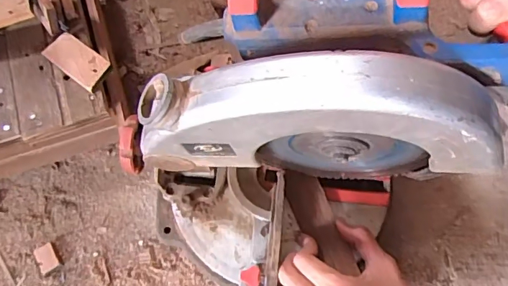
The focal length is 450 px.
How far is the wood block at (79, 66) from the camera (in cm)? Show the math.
Edge pixels: (52, 42), (100, 79)
Actual size ≈ 6.1 cm
Apparent size = sqrt((100 - 52)^2 + (79 - 42)^2) = 61 px
Distance = focal length * actual size / apparent size = 450 * 6.1 / 61 = 45.0 cm
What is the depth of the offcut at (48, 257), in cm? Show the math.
Edge pixels: (40, 246), (51, 271)
Actual size ≈ 2.9 cm
Apparent size = sqrt((51 - 40)^2 + (271 - 246)^2) = 27 px
Distance = focal length * actual size / apparent size = 450 * 2.9 / 27 = 48.3 cm
